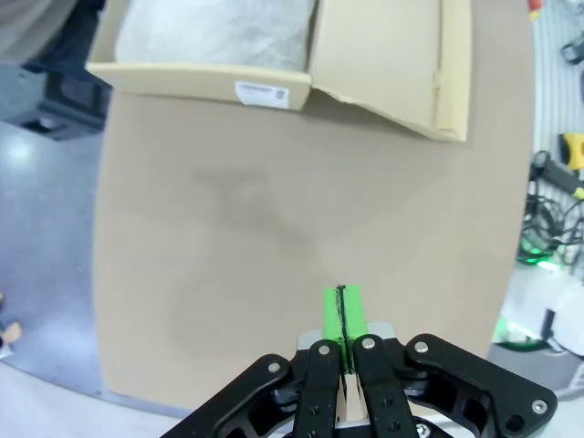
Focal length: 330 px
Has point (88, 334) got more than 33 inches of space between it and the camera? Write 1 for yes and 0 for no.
1

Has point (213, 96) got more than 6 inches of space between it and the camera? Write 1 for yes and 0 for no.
1

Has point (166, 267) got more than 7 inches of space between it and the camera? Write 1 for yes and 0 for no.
1

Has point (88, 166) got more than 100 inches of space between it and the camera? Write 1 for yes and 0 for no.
0

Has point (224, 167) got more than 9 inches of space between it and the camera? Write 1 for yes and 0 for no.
1

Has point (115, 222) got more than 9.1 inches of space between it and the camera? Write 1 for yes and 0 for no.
1

